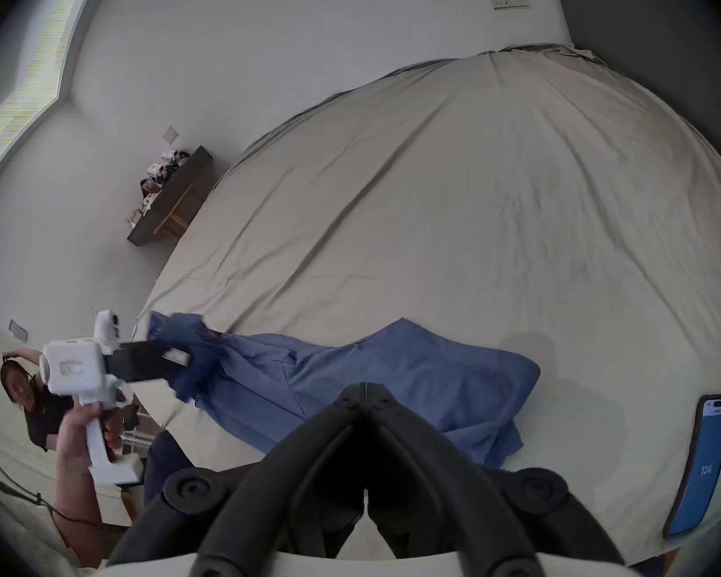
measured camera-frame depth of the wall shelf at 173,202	122.2 cm
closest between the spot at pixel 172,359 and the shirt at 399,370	the shirt at 399,370
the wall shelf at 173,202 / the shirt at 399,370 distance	168.4 cm
